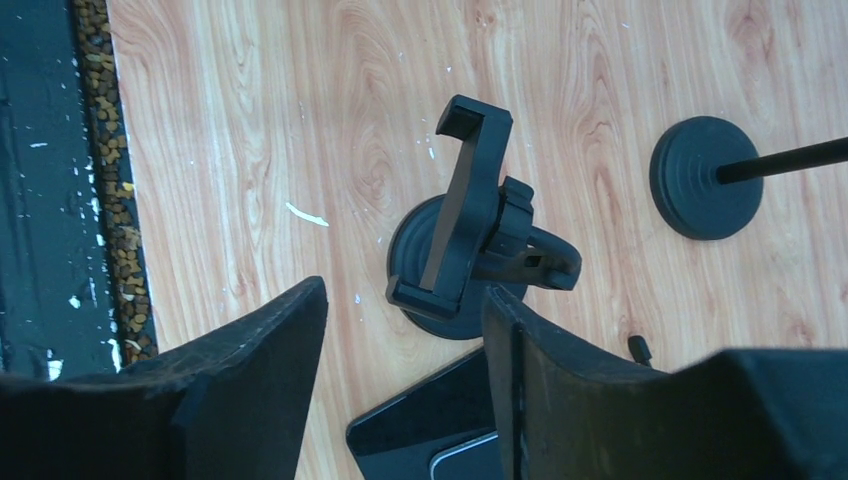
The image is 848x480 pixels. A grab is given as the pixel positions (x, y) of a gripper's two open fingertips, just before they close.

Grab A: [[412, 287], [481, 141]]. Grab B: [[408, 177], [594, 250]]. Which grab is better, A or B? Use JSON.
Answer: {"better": "B", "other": "too_narrow"}

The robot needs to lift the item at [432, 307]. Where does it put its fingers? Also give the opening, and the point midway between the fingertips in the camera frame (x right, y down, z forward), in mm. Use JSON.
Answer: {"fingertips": [[470, 327], [528, 155]], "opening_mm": 75, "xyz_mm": [33, 1, 174]}

